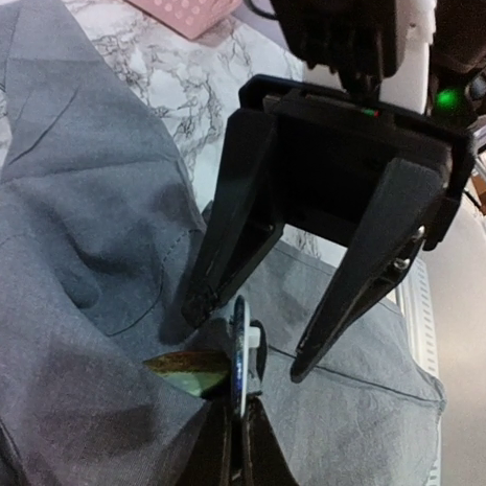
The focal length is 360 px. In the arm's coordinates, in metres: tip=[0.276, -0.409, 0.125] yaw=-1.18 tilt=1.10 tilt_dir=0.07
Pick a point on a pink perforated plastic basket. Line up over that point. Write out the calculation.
Pink perforated plastic basket: at (188, 7)
Where the gripper would land: (129, 418)
Gap right in the image ≈ -0.023 m (as if seen from straight overhead; perspective puts the point's pixel right of the landing spot)
Gap up in the image ≈ 0.385 m
Image right, in the arm's axes = (cos(yaw), sin(yaw)) = (cos(-1.18), sin(-1.18)) = (0.381, -0.925)
Image up, in the arm's axes = (-sin(yaw), cos(yaw)) = (0.925, 0.381)
Move = gap right * image right + gap up * image up = -0.023 * (0.381, -0.925) + 0.385 * (0.925, 0.381) = (0.347, 0.168) m
Target = tip + move = (0.276, -0.409) + (0.347, 0.168) = (0.623, -0.241) m
Distance to move = sqrt(0.347^2 + 0.168^2) = 0.386 m
Lined up before the move (within 0.02 m)? 0.386 >= 0.02, so no
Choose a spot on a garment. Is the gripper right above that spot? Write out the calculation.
Garment: at (72, 271)
Where the gripper would land: (129, 418)
Gap right in the image ≈ -0.047 m
Gap up in the image ≈ 0.070 m
Image right, in the arm's axes = (cos(yaw), sin(yaw)) = (cos(-1.18), sin(-1.18)) = (0.381, -0.925)
Image up, in the arm's axes = (-sin(yaw), cos(yaw)) = (0.925, 0.381)
Move = gap right * image right + gap up * image up = -0.047 * (0.381, -0.925) + 0.070 * (0.925, 0.381) = (0.047, 0.070) m
Target = tip + move = (0.276, -0.409) + (0.047, 0.070) = (0.323, -0.339) m
Distance to move = sqrt(0.047^2 + 0.070^2) = 0.084 m
Lined up (within 0.02 m)? 0.084 >= 0.02, so no
